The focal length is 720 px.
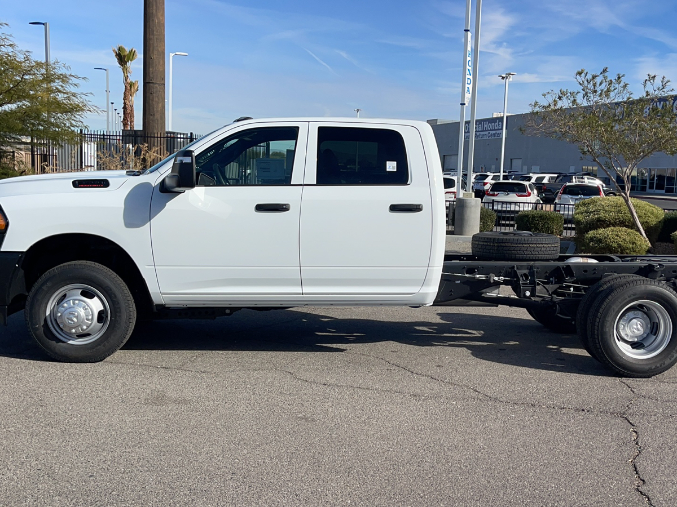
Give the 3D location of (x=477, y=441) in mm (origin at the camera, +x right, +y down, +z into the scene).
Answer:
(873, 1185, 4513)

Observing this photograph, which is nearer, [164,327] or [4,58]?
[164,327]

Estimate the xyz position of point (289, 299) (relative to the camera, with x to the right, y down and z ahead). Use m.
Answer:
(-0.41, 0.38, 6.04)

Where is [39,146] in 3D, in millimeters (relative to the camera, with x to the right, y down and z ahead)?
(-8701, -3127, 21262)

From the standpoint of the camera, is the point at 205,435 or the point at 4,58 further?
the point at 4,58

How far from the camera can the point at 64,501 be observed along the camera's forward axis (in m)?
3.66

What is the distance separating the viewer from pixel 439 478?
13.1 ft

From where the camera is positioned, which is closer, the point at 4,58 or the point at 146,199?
the point at 146,199

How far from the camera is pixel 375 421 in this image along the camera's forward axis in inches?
191

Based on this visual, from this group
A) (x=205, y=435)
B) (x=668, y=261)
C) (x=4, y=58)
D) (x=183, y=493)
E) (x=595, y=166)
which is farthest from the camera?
(x=595, y=166)

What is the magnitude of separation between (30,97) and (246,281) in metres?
16.0

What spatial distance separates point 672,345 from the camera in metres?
5.90

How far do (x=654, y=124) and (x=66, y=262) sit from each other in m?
9.90

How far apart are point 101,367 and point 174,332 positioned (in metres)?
1.42

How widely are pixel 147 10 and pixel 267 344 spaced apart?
10.4 m

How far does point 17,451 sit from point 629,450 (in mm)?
3682

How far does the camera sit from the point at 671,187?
53.9 metres

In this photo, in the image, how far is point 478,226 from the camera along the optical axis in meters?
17.2

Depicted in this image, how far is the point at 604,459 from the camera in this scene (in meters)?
4.27

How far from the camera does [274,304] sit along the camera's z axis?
6123 mm

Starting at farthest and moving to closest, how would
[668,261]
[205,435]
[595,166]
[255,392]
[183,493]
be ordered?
[595,166] > [668,261] > [255,392] > [205,435] > [183,493]

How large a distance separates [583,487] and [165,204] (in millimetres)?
3751

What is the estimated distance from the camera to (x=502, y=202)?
25.4 m
